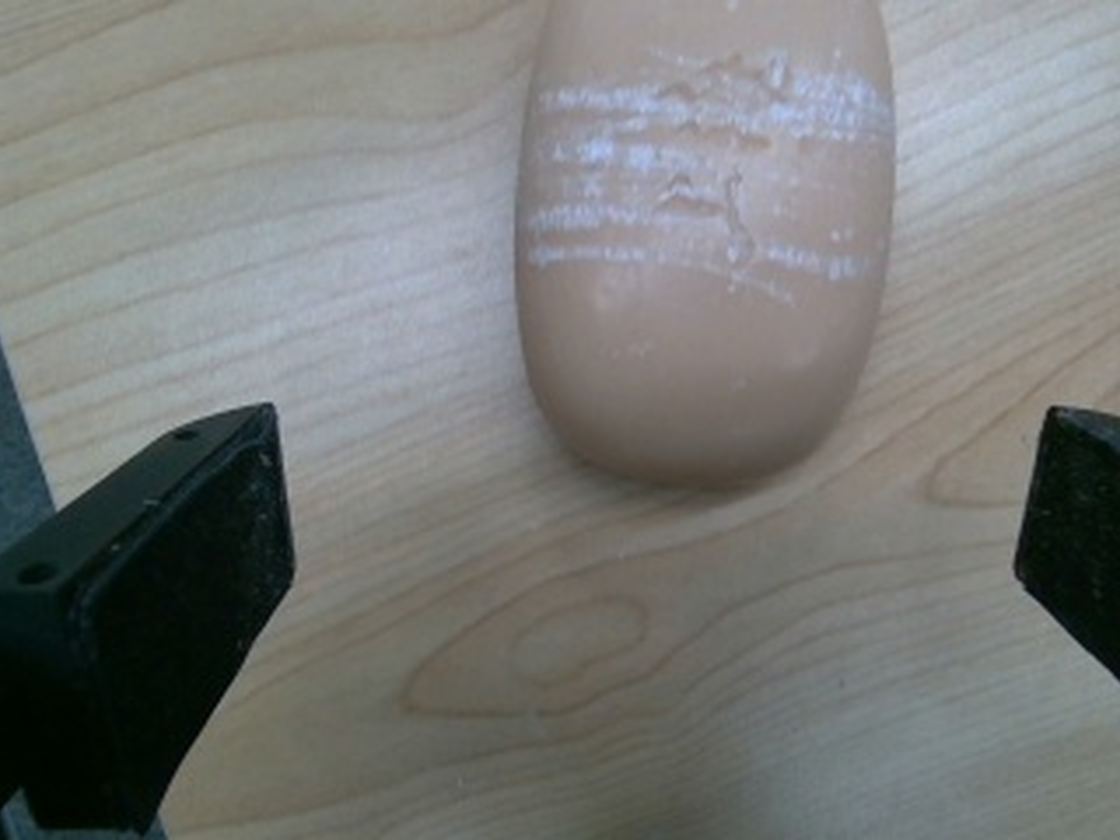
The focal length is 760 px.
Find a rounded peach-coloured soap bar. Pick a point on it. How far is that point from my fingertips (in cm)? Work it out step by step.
Where the fingertips would meet: pixel (642, 434), depth ≈ 11.2 cm
Rounded peach-coloured soap bar: pixel (708, 229), depth ≈ 10.7 cm
Forward = object depth − fingertip depth = 10.7 − 11.2 = -0.5 cm
Right of the fingertips ≈ 0.9 cm
Down from the fingertips ≈ -2.9 cm
Total distance = √(forward² + right² + down²) = √((-0.5)² + 0.9² + (-2.9)²) = 3.1 cm
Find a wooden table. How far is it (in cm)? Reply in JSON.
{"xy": [362, 264], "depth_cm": 13.5}
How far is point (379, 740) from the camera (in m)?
0.133
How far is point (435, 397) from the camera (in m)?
0.134
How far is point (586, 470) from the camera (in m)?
0.133
